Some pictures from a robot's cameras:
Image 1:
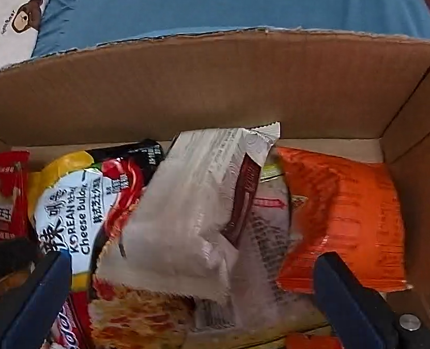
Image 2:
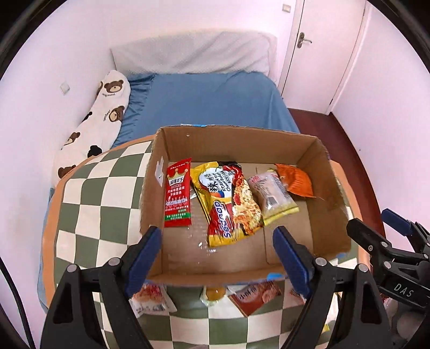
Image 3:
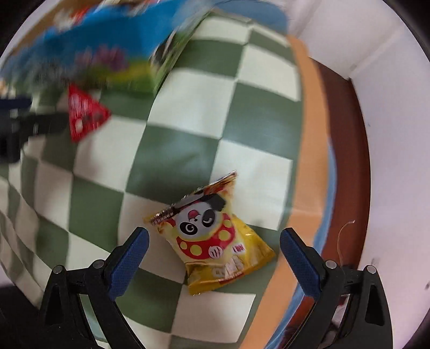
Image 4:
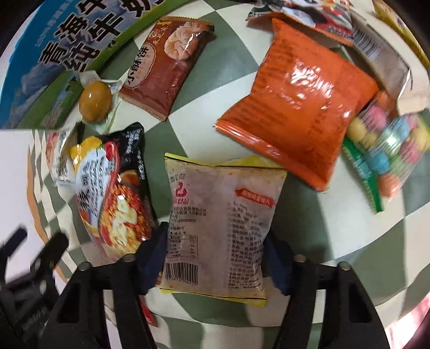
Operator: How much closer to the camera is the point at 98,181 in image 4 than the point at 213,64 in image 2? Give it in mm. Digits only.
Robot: 1140
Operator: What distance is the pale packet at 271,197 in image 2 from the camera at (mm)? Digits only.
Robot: 303
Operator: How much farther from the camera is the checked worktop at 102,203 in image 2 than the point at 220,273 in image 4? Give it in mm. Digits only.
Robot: 212
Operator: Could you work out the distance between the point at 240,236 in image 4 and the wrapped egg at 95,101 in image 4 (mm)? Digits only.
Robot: 192
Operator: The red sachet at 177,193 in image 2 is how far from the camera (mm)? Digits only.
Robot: 305
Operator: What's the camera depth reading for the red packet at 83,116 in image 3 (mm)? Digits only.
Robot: 132
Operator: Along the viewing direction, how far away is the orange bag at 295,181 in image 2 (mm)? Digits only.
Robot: 309
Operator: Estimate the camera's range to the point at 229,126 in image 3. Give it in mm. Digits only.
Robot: 156
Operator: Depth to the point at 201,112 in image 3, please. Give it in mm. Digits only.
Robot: 153
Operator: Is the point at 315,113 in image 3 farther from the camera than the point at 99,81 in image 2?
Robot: No
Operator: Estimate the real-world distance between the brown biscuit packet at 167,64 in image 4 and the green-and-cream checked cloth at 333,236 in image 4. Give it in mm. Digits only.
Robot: 195
